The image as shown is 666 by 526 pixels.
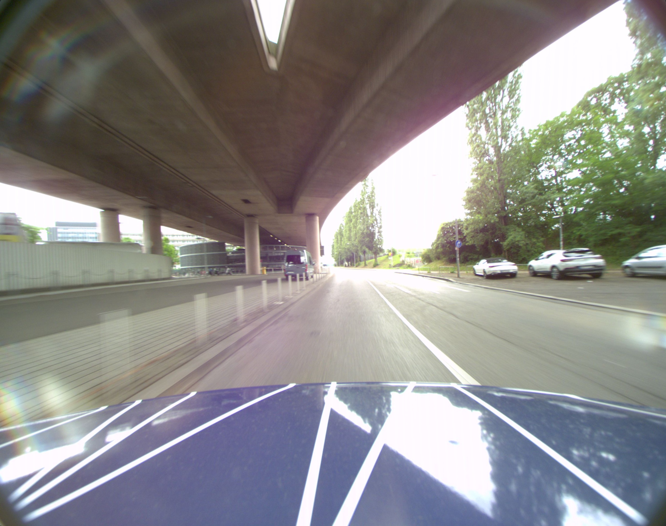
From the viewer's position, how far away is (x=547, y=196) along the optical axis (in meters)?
21.5

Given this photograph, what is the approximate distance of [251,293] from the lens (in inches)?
494

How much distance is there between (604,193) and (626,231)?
9.58 ft

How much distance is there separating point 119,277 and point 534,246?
122 ft

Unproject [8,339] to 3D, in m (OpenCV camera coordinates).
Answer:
(-6.72, 1.53, 4.83)

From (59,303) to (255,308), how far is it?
741cm

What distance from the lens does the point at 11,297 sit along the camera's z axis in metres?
10.2

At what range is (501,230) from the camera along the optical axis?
26.5 meters

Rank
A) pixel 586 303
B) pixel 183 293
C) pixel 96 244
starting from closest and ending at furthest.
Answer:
1. pixel 586 303
2. pixel 183 293
3. pixel 96 244

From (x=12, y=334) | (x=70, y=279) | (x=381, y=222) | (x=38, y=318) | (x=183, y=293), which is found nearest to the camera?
(x=12, y=334)

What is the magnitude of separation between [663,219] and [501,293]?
18.3m

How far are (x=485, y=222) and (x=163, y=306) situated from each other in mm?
27345

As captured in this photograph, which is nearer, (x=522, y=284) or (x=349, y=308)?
(x=349, y=308)

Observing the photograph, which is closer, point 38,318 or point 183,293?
point 38,318

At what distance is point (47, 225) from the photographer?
41628 mm

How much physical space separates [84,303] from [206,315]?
554 cm

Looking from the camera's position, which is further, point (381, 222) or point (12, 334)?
point (381, 222)

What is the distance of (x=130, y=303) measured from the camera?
9042 mm

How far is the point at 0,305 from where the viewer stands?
825 centimetres

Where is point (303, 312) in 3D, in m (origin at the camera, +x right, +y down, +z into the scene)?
(-1.07, 1.63, 8.04)

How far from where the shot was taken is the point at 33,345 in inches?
180

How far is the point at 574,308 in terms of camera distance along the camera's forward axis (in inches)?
307

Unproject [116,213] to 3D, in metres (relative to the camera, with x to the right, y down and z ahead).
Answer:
(-26.45, -6.30, 28.41)
